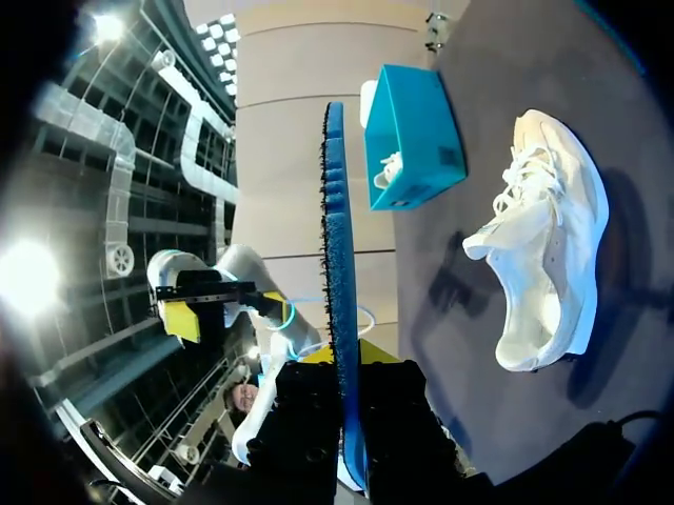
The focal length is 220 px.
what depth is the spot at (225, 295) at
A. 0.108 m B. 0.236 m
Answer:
B.
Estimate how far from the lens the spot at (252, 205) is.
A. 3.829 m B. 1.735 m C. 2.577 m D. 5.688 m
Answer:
B.
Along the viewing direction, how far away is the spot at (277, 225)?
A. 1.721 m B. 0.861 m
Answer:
A.
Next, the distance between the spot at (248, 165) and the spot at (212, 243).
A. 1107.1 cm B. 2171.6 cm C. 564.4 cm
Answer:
C.
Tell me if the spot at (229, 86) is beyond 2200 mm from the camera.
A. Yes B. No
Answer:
A.
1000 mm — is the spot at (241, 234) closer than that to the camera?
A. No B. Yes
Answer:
A.
